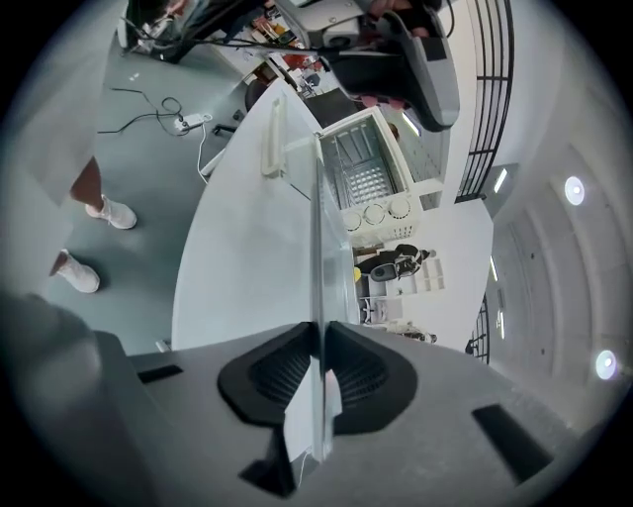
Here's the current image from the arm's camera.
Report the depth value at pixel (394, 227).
35.9 cm
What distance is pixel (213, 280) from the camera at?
15.9 cm
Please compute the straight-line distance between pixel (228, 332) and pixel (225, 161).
25.0 cm
